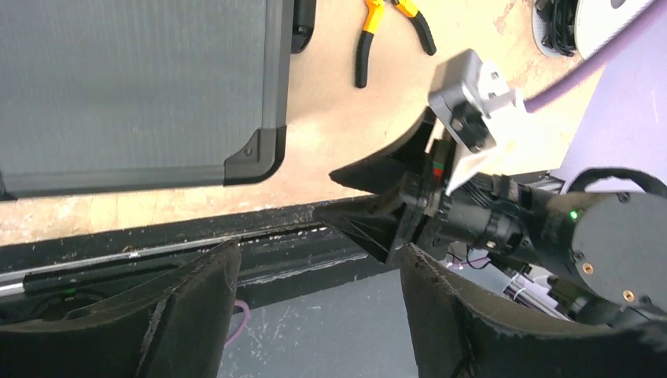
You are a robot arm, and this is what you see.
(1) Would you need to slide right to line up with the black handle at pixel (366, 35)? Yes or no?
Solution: Yes.
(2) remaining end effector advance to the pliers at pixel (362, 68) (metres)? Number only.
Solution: 0.273
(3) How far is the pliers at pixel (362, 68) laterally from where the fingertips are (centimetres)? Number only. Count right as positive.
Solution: +3.5
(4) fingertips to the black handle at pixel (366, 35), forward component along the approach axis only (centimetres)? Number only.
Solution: 28.5
